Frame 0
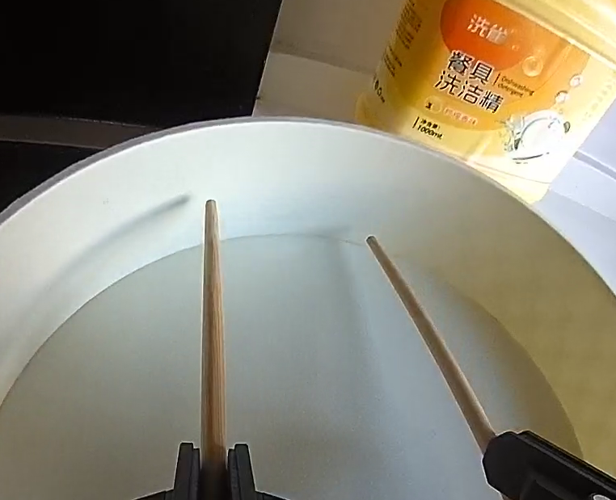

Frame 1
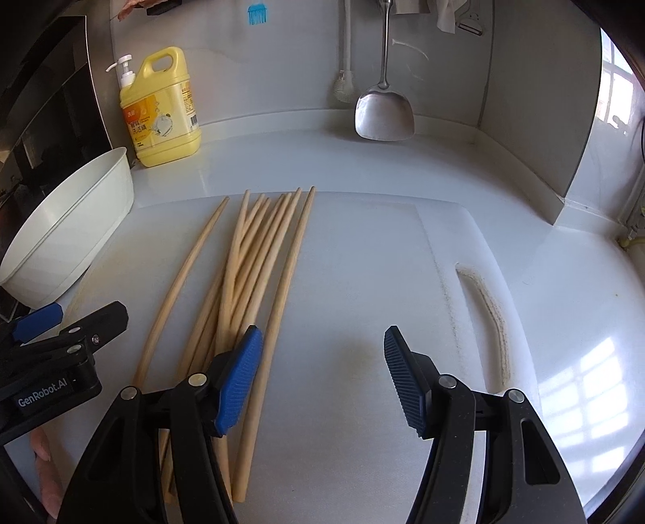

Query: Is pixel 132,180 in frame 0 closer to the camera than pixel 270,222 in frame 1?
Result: yep
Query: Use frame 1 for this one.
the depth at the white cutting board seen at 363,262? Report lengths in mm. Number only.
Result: 168
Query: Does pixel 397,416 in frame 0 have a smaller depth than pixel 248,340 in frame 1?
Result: nope
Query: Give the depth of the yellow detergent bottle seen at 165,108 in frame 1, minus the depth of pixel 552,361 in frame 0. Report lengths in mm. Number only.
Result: 57
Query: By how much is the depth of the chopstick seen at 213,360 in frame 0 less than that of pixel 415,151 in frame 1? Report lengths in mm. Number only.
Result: 181
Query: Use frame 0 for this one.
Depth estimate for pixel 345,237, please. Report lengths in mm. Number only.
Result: 224
